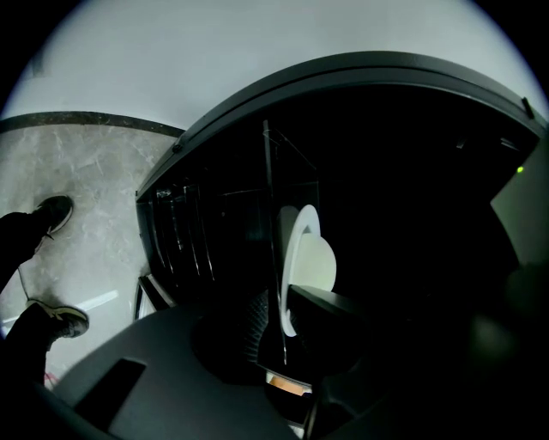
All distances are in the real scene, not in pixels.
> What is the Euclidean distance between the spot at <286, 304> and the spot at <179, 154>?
roughly 20.6 cm
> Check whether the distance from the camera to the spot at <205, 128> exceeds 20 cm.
no
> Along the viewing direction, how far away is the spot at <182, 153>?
roughly 13.0 cm
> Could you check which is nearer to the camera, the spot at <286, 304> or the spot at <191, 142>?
the spot at <286, 304>
